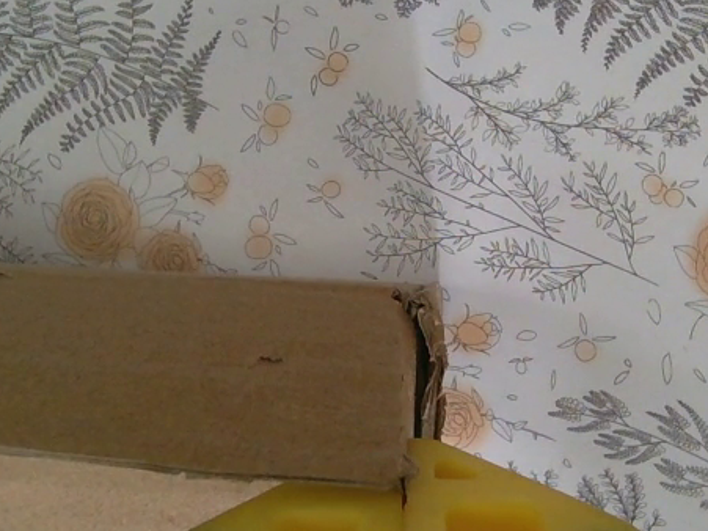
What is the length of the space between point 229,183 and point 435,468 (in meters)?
0.226

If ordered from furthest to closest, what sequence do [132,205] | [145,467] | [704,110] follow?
[132,205] > [704,110] > [145,467]

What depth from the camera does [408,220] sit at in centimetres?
27.3

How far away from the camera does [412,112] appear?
0.896 ft

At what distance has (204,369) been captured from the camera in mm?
92

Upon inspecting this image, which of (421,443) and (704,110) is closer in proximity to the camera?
(421,443)

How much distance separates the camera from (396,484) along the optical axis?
77 mm

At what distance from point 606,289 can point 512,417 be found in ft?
0.225

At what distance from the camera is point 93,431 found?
84 mm

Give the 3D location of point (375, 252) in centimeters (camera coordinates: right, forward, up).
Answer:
(1.0, 27.5, 0.6)

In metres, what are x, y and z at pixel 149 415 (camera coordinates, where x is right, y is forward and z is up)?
(-0.027, 0.084, -0.020)

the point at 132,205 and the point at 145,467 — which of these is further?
the point at 132,205

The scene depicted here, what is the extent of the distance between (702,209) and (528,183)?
0.247 ft

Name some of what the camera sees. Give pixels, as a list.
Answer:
- paper box [140, 365]

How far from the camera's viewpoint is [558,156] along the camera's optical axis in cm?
26.3

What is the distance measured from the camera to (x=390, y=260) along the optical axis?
0.274m

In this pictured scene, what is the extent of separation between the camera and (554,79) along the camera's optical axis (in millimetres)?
263

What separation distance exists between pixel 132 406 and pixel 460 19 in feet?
0.783
